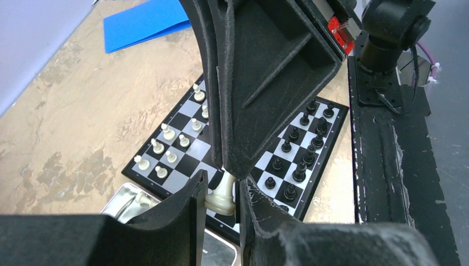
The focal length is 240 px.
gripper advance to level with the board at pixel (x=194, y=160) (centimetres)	15
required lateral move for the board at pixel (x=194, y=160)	left
